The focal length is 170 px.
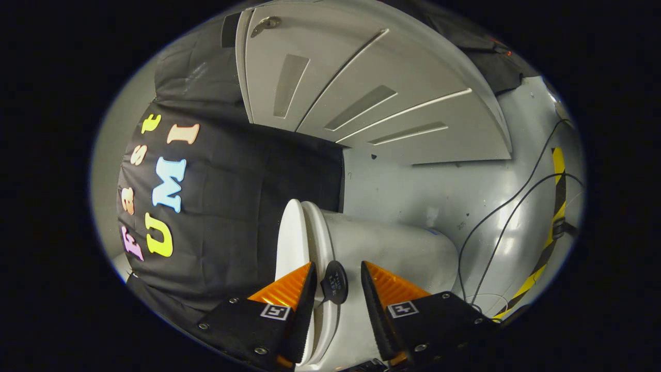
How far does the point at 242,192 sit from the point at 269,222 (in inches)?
11.05

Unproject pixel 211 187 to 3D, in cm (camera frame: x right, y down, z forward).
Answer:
(-78.5, -3.5, 85.3)

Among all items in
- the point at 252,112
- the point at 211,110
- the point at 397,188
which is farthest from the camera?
the point at 211,110

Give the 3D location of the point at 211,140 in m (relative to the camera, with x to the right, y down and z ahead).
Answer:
(-0.849, -0.402, 0.861)

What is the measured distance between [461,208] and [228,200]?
45.20 inches

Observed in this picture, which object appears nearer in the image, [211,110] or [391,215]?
[391,215]

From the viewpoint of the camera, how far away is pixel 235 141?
94.5 cm

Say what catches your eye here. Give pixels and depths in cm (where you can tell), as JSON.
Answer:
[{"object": "grey panelled door", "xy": [372, 93]}, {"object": "black cloth wall", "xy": [232, 206], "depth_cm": 90.6}, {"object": "metal handle", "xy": [266, 23]}, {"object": "pale grey toilet bowl", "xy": [397, 253]}, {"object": "grey floor", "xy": [413, 186], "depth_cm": 57.4}]

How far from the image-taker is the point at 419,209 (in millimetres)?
536

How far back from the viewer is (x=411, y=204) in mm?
575

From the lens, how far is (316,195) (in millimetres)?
1186

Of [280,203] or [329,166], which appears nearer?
[280,203]

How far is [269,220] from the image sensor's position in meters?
1.009

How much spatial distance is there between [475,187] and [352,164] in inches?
29.31

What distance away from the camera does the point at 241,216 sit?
0.925m

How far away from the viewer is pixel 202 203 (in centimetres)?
81.1

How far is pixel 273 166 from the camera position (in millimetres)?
1062

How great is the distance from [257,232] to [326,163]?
2.442ft
